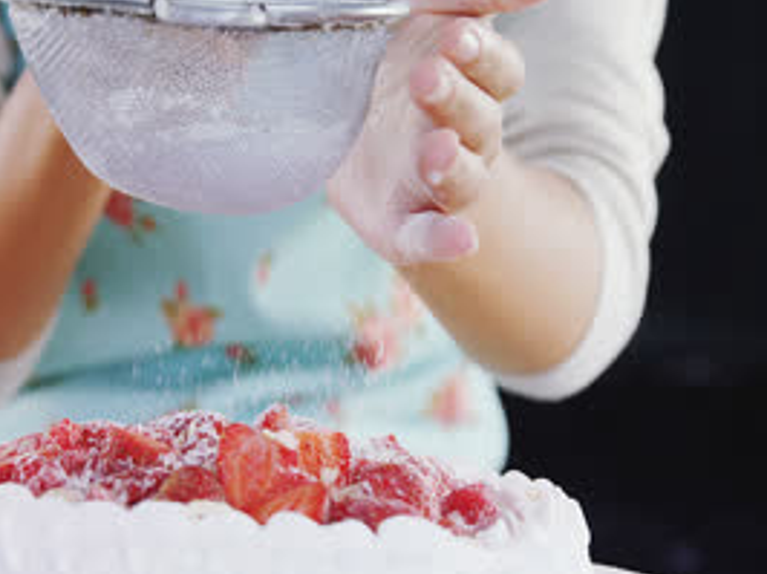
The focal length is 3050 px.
**Which of the two, point (514, 338) or the sieve metal rim near (209, 7), is further from the camera?**
The farther one is point (514, 338).

**Seen from the camera, which is farther off, point (197, 284) or point (93, 10)?**
Farther: point (197, 284)

**From the camera, how far is the fine mesh sieve? Measure in centimeters.**
120.4cm from the camera.

**Depth reading at point (396, 543)? Measure in centimeters.**
Estimated at 118.0cm.

